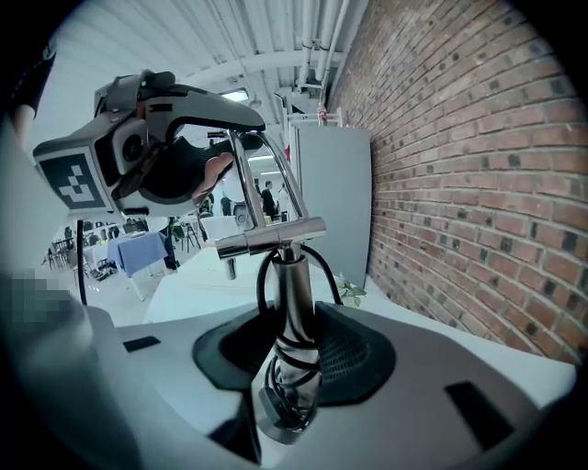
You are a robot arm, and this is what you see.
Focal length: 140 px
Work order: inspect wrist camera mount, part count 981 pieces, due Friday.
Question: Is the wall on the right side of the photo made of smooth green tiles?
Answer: No, it's reddish brick.

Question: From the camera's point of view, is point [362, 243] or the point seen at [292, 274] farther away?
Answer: point [362, 243]

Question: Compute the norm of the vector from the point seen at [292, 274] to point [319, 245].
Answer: around 91.4 cm

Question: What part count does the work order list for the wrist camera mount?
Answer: The work order lists a part count of 981 pieces.

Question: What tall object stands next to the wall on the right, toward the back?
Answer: A tall, plain grey cabinet-like panel stands next to the wall.

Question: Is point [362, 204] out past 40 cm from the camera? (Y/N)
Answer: Y

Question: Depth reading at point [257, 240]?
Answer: around 8.1 cm

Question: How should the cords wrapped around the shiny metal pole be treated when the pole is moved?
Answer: Move it slowly so the cords don't get pulled, pinched or snagged.

